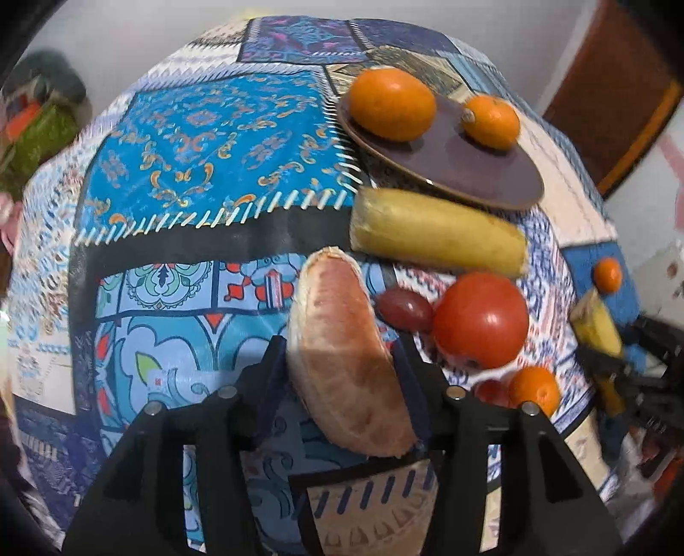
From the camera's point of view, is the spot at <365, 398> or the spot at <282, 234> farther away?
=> spot at <282, 234>
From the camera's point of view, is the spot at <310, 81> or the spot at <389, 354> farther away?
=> spot at <310, 81>
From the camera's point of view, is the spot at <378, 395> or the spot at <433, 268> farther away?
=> spot at <433, 268>
